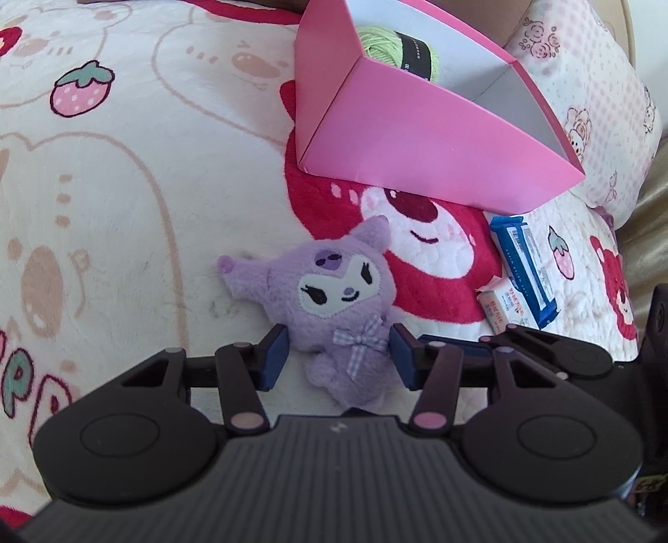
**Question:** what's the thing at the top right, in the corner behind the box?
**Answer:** a white and pink patterned pillow

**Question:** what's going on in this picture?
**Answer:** A black gripper has its jaws on either side of a small purple plush toy lying on a bed with a cartoon-print cover.

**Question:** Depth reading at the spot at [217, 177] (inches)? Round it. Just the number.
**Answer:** 7

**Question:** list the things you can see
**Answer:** A purple plush toy, a pink box with green yarn in it, a blue packet, a small pale packet, a patterned pillow, a cartoon-print bed cover and a black gripper.

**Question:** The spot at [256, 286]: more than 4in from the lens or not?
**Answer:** Yes.

